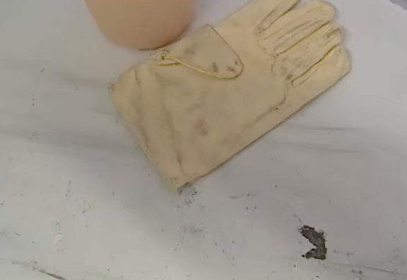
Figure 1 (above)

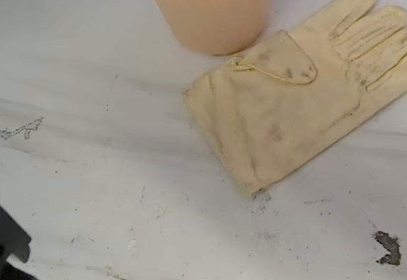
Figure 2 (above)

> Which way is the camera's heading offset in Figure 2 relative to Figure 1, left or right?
Left.
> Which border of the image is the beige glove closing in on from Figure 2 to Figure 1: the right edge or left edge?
Left edge.
